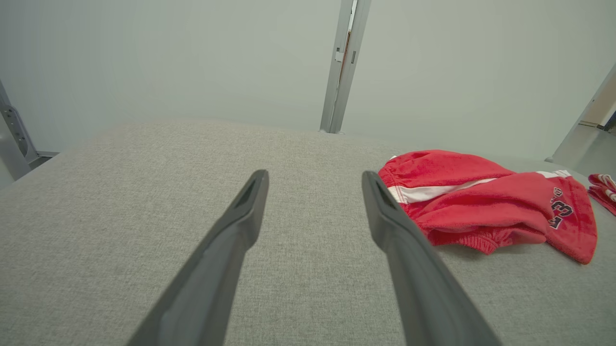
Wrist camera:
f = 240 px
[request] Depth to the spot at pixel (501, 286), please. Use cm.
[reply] 22cm
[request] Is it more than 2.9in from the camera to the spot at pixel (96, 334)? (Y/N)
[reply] Y
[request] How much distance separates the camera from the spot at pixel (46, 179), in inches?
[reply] 10in
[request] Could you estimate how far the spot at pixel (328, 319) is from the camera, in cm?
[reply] 18cm
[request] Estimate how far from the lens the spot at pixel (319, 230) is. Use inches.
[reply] 10in
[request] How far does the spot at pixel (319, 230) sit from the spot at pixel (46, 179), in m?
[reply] 0.33m
